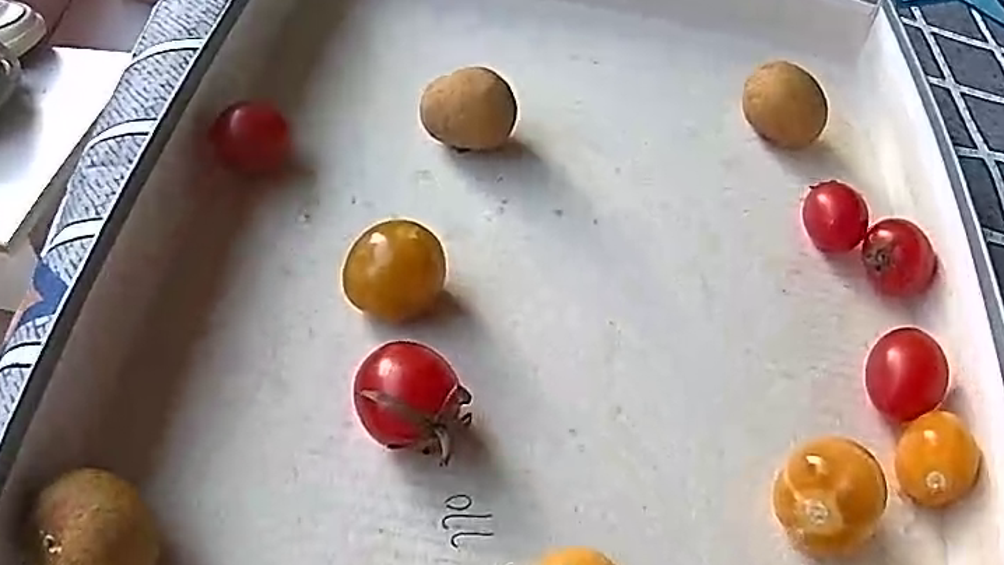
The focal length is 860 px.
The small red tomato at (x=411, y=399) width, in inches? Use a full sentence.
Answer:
To grasp the small red tomato at (x=411, y=399), the gripper must open about 1.0in.
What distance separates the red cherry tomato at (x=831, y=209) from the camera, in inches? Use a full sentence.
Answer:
From where the picture was taken, the red cherry tomato at (x=831, y=209) is about 8.3in away.
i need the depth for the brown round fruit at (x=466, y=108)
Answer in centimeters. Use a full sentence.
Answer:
In camera coordinates, the brown round fruit at (x=466, y=108) has a depth of 21.8cm.
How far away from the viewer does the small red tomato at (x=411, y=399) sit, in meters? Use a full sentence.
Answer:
From the lens, the small red tomato at (x=411, y=399) is about 0.172m away.
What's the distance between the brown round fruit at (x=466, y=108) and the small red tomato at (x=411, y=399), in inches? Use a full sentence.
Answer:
The small red tomato at (x=411, y=399) lies at a distance from the brown round fruit at (x=466, y=108) of about 3.6in.
